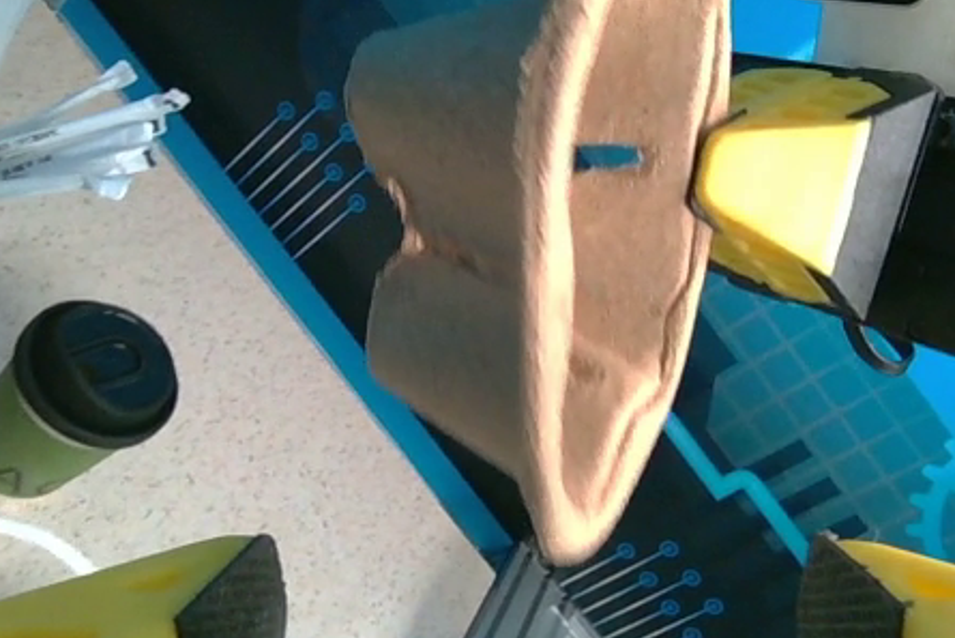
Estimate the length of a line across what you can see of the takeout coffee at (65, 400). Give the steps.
True size ≈ 8.2 cm
Opposite edges: (25, 326), (99, 462)
Size in pixels = √((99 − 25)² + (462 − 326)²) = 155 px
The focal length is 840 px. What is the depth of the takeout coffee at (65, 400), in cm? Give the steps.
Distance = focal length × true size ÷ size in pixels = 840 × 8.2 ÷ 155 = 44.4 cm
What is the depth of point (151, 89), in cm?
81.4
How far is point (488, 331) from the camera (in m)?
0.118
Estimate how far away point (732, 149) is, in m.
0.178
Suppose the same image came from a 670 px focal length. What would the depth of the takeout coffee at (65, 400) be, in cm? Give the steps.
Distance = focal length × true size ÷ size in pixels = 670 × 8.2 ÷ 155 = 35.4 cm
